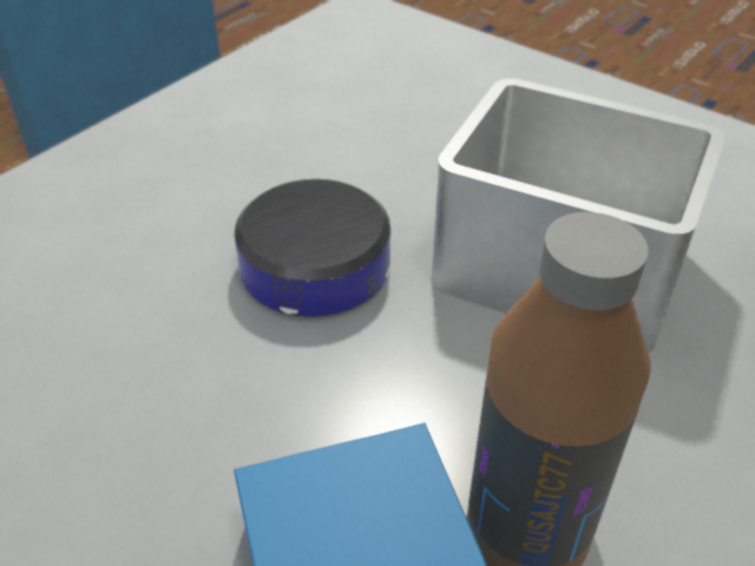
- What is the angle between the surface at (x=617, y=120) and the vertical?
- Approximately 0 deg
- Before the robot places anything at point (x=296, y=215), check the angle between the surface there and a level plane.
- Approximately 0 deg
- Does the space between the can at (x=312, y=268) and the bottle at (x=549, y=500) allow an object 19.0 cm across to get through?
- No
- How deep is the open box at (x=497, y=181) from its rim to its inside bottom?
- Approximately 7.5 cm
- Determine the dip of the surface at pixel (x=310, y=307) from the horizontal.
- Approximately 90 deg
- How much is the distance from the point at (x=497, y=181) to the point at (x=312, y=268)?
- Approximately 10.2 cm
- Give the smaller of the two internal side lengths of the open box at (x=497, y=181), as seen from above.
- Approximately 8.5 cm
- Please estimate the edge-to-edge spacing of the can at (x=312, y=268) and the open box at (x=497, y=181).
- Approximately 2.4 cm
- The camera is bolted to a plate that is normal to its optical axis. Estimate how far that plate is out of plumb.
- Approximately 43 deg
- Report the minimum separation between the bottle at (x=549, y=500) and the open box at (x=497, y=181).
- Approximately 9.0 cm
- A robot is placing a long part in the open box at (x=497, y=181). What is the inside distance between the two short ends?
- Approximately 11.2 cm
